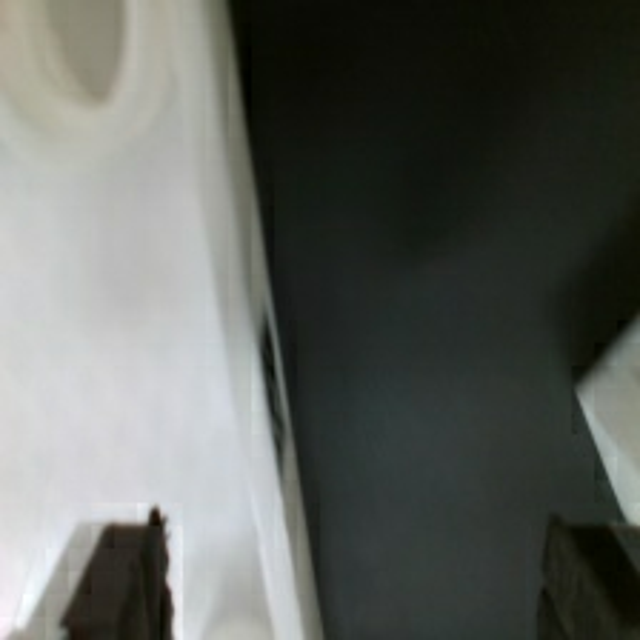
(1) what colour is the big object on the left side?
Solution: it's white.
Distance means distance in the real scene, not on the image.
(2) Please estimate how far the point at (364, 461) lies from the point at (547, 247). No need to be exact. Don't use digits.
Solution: Two inches
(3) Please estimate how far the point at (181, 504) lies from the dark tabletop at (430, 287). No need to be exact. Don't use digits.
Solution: Three inches
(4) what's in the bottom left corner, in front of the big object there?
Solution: a dark gripper finger is in front of it.
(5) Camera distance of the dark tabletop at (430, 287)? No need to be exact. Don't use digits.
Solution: Five inches
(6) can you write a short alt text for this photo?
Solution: a blurry close-up from a gripper camera, looking past two fingertips at pale objects and a dark surface.
